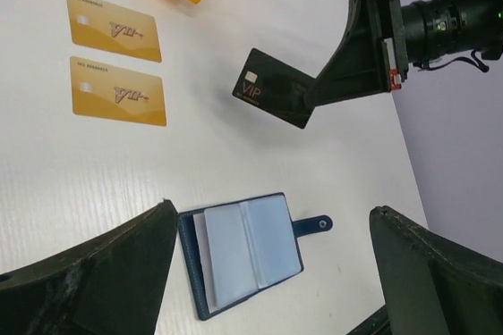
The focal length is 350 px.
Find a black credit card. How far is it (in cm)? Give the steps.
Position in the image: (271, 85)
Edge pixels: (242, 71), (303, 101)
Size in pixels = √((303 - 242)² + (101 - 71)²) = 68 px
Real size ≈ 7.1 cm
Distance = focal length · real size / size in pixels = 350 · 7.1 / 68 = 36.5 cm
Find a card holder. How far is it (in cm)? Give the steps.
Position in the image: (242, 250)
Edge pixels: (249, 199), (269, 287)
Size in pixels = √((269 - 249)² + (287 - 199)²) = 90 px
Real size ≈ 9.9 cm
Distance = focal length · real size / size in pixels = 350 · 9.9 / 90 = 38.5 cm
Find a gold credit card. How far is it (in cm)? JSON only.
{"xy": [104, 26], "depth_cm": 32.7}
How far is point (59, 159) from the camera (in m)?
0.269
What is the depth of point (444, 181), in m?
0.808
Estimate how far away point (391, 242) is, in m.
0.119
